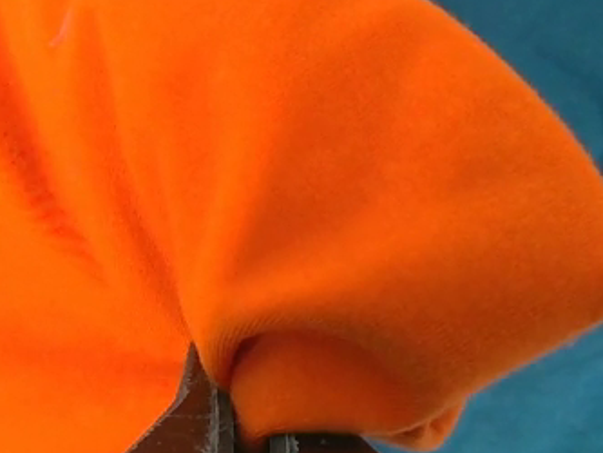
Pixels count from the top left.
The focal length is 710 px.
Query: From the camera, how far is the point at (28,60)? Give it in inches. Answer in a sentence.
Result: From where the picture was taken, the point at (28,60) is about 5.3 in away.
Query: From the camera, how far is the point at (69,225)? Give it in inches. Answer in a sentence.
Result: From where the picture was taken, the point at (69,225) is about 5.5 in away.
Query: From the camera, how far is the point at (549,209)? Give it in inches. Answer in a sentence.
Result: From where the picture was taken, the point at (549,209) is about 3.8 in away.
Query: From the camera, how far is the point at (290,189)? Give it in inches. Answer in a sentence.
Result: From where the picture was taken, the point at (290,189) is about 4.0 in away.
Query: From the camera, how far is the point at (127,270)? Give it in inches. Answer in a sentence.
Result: From where the picture was taken, the point at (127,270) is about 5.2 in away.
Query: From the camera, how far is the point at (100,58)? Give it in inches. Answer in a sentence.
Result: From where the picture was taken, the point at (100,58) is about 4.6 in away.
